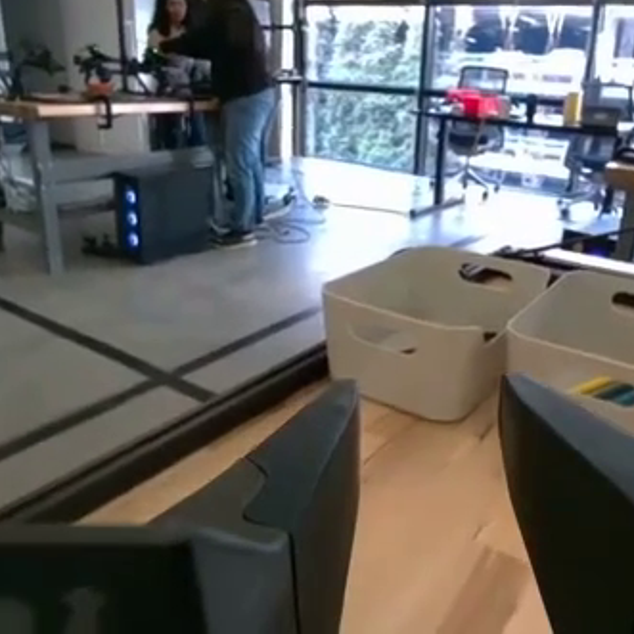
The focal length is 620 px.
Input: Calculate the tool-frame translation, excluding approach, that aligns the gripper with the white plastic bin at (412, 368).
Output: 0.8 in right; 6.0 in down.
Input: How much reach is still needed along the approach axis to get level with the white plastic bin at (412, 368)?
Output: 12.5 in.
